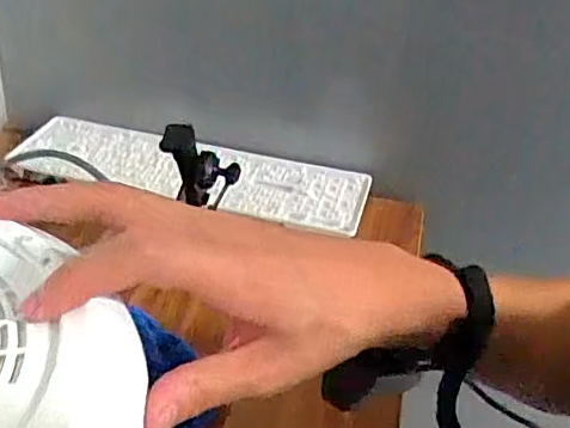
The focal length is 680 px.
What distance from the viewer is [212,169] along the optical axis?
0.603 m

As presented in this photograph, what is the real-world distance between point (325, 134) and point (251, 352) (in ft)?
1.877

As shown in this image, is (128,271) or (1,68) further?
(1,68)

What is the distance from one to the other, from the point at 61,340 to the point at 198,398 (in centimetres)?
6.0

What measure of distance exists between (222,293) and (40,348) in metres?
0.070

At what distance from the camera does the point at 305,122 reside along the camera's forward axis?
81.2 centimetres

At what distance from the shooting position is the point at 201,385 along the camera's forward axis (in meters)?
0.268

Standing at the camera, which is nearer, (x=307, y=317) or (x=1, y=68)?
(x=307, y=317)

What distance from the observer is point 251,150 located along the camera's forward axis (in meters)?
0.891

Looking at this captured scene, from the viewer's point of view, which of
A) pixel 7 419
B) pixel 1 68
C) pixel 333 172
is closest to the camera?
pixel 7 419

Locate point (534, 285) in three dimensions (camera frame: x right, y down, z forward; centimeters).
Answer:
(15.6, 4.4, 42.4)

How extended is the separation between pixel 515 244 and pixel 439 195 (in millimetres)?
123

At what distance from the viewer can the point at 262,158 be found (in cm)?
86.2

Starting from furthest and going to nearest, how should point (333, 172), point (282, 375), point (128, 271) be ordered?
1. point (333, 172)
2. point (282, 375)
3. point (128, 271)

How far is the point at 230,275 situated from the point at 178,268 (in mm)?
22

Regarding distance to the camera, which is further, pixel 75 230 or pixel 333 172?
pixel 333 172

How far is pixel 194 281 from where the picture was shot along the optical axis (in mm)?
261

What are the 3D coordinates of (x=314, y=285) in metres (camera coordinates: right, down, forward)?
(0.013, 0.031, 0.296)

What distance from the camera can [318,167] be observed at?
839 millimetres

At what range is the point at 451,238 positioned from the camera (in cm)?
87.9

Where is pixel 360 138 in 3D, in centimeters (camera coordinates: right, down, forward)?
(9.2, -9.3, 82.6)

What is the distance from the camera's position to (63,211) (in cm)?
28.4

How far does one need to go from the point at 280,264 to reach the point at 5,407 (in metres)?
0.119
